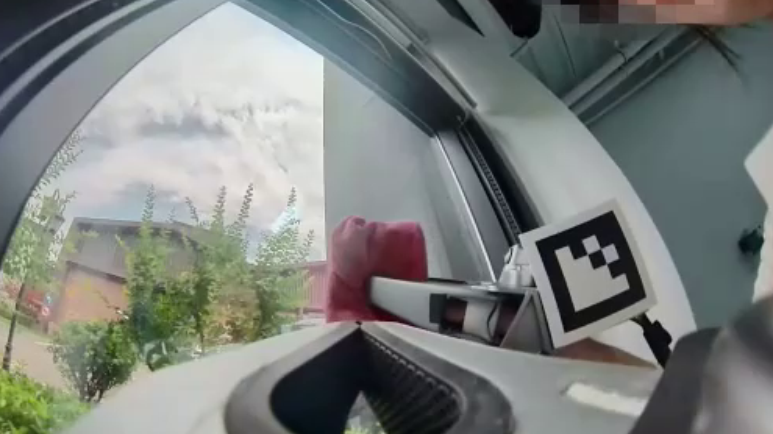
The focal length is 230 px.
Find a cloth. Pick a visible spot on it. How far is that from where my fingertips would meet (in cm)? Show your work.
Where the fingertips would meet: at (370, 311), depth ≈ 11.0 cm
Cloth: at (364, 249), depth ≈ 20.1 cm
Ahead = object depth - fingertip depth = 20.1 - 11.0 = 9.1 cm
Right of the fingertips ≈ 0.1 cm
Down from the fingertips ≈ -1.4 cm
Distance = sqrt(ahead^2 + right^2 + down^2) = sqrt(9.1^2 + 0.1^2 + (-1.4)^2) = 9.2 cm
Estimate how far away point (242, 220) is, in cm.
217.7
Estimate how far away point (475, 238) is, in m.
0.521
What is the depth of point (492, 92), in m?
0.655
